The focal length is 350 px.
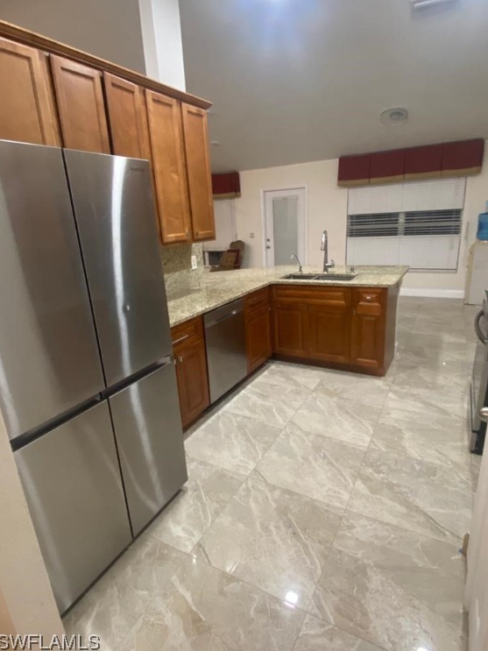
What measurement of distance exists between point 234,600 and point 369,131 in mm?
5495

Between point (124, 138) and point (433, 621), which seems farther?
point (124, 138)

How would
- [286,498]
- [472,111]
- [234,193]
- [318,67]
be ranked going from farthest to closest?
[234,193] → [472,111] → [318,67] → [286,498]

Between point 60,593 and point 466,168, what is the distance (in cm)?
629

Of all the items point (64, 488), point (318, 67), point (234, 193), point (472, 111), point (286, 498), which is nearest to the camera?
point (64, 488)

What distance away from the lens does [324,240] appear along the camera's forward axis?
3.50 m

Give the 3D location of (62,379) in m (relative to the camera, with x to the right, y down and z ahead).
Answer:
(-0.62, 0.19, 1.20)

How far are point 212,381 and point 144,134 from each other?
1.74 meters

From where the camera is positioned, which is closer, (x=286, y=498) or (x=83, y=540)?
(x=83, y=540)

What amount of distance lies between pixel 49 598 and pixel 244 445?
1384 millimetres

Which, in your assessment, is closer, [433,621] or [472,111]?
[433,621]

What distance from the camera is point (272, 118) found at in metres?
4.72

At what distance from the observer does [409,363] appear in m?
3.42

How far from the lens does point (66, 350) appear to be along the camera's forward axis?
1195 mm

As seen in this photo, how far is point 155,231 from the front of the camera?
1.55 meters

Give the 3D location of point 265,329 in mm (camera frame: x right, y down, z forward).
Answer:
(203, 33, 3371)

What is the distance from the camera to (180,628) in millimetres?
1273

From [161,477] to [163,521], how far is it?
0.23 metres

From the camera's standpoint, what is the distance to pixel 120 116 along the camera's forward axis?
2.07 metres

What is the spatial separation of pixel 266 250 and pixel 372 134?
2.76 m

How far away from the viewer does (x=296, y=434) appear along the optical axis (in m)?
2.40

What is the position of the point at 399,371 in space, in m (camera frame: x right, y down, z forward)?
(1.44, 0.43, 3.25)

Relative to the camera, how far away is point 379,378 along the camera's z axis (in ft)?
10.3
